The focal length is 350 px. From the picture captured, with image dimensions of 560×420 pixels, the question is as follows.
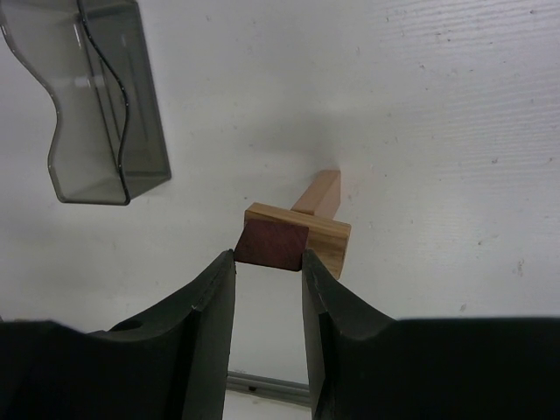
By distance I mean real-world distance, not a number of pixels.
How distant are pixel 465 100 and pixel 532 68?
39 millimetres

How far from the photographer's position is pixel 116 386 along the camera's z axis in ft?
0.148

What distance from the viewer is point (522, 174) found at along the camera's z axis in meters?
0.235

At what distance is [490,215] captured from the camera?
251 millimetres

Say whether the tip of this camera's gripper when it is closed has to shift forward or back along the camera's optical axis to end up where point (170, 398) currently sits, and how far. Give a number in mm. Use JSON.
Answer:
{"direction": "back", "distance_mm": 87}

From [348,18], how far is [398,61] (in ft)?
0.148

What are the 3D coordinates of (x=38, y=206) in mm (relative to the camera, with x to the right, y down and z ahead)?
(-292, -8, 410)

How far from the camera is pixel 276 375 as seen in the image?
15.12 inches

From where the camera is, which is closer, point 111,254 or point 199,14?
point 199,14

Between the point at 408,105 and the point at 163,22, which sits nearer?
the point at 408,105

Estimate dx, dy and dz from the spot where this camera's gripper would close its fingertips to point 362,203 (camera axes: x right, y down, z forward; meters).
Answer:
(0.071, -0.027, 0.130)

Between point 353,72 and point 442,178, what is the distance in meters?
0.101

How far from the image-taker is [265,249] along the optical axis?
153 mm

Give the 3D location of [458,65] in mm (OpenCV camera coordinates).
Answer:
(115, -96, 224)

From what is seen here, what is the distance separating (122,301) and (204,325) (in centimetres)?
39.7

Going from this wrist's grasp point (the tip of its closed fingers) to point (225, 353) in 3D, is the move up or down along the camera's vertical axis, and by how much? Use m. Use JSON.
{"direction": "down", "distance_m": 0.022}

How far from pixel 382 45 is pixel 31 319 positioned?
0.586 metres

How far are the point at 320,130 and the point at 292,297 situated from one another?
0.530 ft

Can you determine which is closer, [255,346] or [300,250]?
[300,250]

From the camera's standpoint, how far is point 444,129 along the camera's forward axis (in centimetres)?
24.1

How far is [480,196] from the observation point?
0.249 metres

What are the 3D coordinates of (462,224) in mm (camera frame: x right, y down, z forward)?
(137, 9, 260)

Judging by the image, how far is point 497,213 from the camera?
24.9cm

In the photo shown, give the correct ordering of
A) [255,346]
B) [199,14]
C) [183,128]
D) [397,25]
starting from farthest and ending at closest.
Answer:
[255,346] → [183,128] → [199,14] → [397,25]

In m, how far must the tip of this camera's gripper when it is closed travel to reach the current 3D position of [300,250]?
0.015

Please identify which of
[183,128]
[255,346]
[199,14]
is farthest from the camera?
[255,346]

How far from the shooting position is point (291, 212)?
0.615ft
